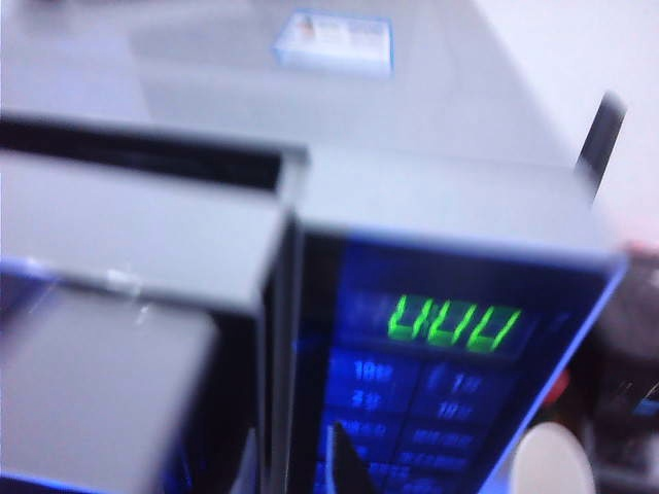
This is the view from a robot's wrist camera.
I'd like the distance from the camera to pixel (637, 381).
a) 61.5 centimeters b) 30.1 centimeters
b
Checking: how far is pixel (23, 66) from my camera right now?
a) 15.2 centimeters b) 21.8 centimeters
a
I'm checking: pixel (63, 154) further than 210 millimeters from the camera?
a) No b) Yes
a
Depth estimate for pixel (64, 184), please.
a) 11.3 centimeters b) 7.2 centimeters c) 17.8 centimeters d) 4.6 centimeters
a
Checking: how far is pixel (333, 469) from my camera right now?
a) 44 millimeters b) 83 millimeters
b
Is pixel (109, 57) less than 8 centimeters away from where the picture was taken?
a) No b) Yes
a
